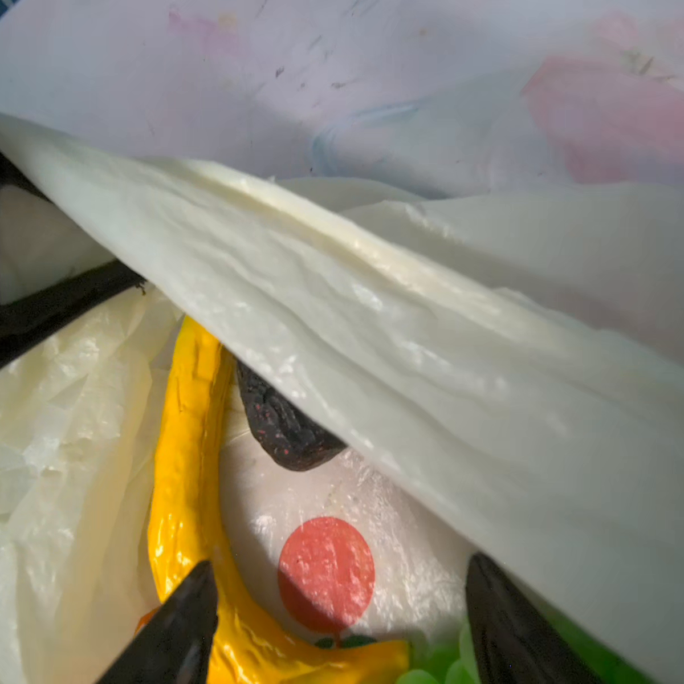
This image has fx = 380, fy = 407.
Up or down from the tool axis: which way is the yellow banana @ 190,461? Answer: down
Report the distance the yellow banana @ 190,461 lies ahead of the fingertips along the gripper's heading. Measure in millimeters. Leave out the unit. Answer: 67
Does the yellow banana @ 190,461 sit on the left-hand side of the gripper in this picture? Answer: yes
